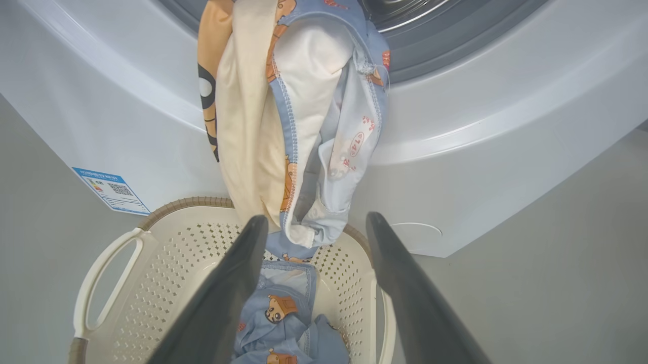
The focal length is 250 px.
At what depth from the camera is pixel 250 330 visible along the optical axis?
0.30m

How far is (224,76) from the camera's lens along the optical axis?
0.584ft

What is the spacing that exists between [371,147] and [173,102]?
0.597 ft

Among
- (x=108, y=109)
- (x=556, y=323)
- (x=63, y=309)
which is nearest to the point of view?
(x=108, y=109)

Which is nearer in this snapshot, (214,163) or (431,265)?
(214,163)

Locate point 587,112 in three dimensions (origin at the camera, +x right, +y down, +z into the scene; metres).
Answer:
(0.212, -0.052, 0.192)

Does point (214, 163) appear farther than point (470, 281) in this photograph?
No

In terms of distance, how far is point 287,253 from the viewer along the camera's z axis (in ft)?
0.88

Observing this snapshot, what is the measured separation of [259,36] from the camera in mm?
160

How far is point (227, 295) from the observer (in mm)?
69

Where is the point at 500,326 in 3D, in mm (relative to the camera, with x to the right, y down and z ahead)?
(290, 249, 401)

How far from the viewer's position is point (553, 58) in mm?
176

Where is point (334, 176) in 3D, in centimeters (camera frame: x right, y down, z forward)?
(0.8, 0.0, 21.1)

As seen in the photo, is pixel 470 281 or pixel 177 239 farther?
pixel 470 281

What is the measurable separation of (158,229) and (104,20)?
8.44 inches

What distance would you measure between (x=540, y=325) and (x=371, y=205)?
1.290 ft

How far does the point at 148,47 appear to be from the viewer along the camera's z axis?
0.620 ft

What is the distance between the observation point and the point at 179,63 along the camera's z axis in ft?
0.66

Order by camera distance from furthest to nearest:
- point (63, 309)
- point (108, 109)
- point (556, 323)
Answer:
1. point (556, 323)
2. point (63, 309)
3. point (108, 109)

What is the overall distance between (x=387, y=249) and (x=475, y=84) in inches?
7.22

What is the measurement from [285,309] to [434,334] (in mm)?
303

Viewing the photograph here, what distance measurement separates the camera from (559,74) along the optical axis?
0.18 m

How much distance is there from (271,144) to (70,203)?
17.09 inches
